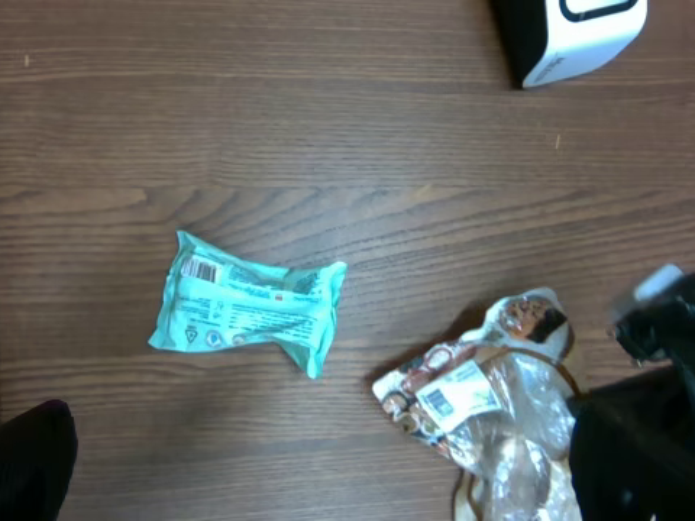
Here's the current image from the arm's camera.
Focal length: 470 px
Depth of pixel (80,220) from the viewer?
That's 330 millimetres.

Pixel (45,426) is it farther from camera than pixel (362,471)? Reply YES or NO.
NO

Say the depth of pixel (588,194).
I'd say 425 millimetres.

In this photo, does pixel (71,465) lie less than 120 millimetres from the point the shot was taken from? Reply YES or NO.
YES

